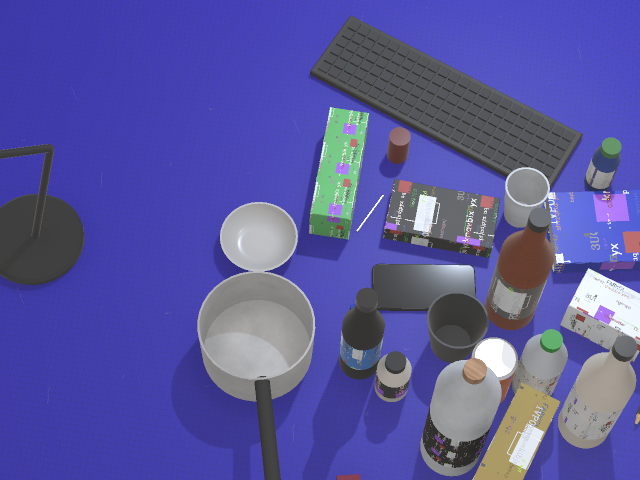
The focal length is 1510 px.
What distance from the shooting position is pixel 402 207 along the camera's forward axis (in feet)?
7.64

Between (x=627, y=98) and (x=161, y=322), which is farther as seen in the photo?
(x=627, y=98)

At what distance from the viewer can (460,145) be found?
240.5cm

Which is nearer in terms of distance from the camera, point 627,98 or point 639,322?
point 639,322

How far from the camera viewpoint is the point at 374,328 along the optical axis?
2.10 meters

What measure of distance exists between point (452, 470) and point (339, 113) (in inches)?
23.18

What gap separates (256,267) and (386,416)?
11.99 inches

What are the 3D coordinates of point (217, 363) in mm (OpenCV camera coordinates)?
(-152, 184, 2241)

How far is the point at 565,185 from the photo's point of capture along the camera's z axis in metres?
2.39

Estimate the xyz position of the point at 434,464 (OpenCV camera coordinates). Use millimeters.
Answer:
(164, 321, 2158)

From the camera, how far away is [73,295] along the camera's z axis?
7.509ft

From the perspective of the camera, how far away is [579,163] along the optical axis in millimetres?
2412

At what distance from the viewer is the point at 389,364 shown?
2143mm

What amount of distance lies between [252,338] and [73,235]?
322mm

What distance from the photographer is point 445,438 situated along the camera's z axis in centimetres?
204.7

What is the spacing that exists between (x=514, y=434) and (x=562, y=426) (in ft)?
0.77
